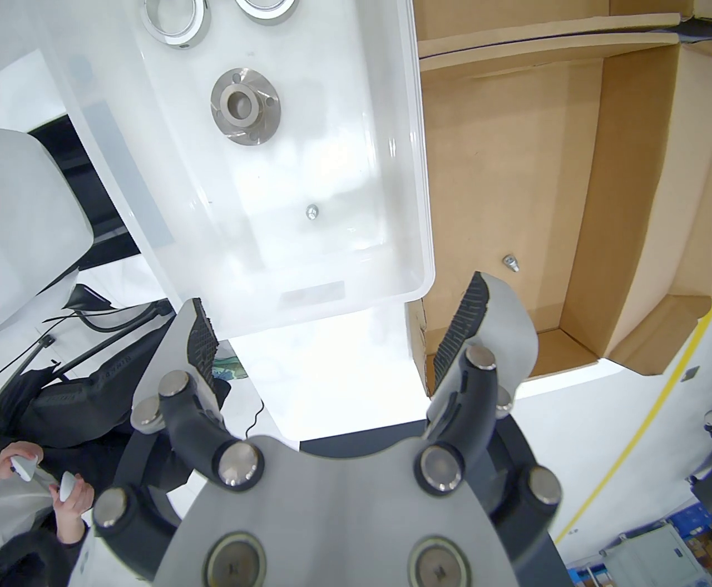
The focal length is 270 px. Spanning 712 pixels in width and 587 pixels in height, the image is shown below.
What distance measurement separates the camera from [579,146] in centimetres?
24.4

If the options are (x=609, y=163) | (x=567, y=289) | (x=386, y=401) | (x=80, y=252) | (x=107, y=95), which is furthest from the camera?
(x=386, y=401)

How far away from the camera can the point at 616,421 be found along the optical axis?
178.1cm

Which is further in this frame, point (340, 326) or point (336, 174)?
point (340, 326)

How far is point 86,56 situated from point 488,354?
280mm

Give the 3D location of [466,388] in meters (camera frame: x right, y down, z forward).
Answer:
(0.034, 0.030, 0.073)

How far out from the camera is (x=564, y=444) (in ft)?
6.287

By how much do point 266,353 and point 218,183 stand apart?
0.212 m

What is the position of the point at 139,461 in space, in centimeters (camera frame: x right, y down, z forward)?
(-5.4, 4.7, 6.8)

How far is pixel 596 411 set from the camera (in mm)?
1717

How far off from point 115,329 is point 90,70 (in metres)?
1.244

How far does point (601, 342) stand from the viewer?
28.9 cm

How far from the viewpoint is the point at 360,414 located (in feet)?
1.380

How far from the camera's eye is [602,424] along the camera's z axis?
5.890ft

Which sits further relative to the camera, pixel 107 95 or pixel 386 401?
pixel 386 401

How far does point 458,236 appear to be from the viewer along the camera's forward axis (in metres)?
0.283

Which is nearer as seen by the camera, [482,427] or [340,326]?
[482,427]

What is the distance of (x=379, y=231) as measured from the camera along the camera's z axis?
27.5 centimetres

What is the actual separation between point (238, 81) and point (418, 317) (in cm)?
26.1

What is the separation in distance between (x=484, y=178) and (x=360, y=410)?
363mm

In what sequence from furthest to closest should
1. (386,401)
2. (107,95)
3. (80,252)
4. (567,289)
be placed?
1. (386,401)
2. (567,289)
3. (80,252)
4. (107,95)

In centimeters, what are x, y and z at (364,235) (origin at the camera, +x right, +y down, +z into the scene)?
(2.0, -4.9, 27.7)

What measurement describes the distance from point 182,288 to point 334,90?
0.663ft
